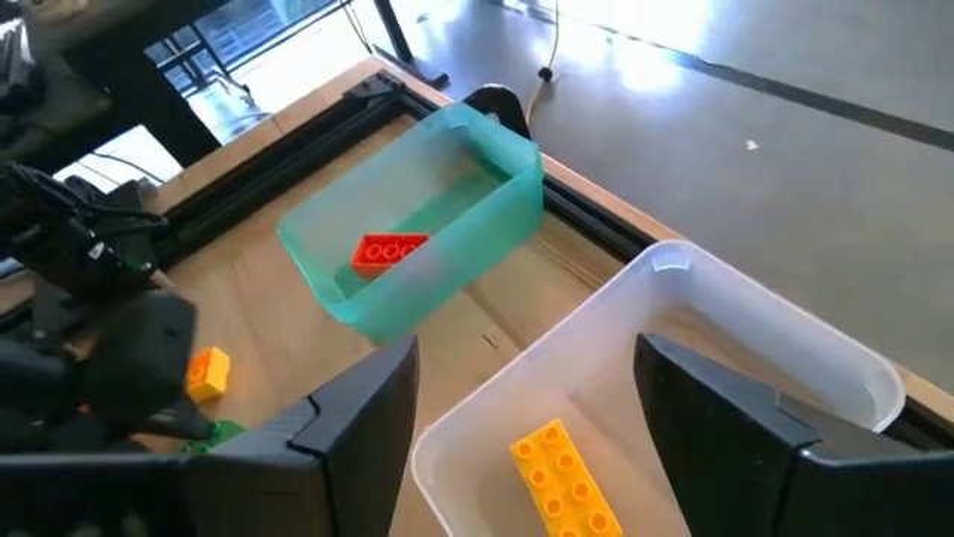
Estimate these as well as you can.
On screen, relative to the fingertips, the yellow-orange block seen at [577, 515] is lower.
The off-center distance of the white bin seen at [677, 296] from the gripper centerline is 0.10 metres right.
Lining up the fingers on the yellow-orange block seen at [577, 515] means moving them 0.03 metres right and 0.14 metres down.
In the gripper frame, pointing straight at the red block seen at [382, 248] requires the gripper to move down.
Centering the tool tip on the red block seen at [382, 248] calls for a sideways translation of 0.10 metres left.
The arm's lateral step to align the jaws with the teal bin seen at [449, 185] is 0.05 metres left.
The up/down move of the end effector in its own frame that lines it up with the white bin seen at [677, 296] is 0.06 metres down.
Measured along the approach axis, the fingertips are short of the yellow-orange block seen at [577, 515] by 0.08 metres.
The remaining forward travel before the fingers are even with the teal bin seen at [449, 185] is 0.35 metres.
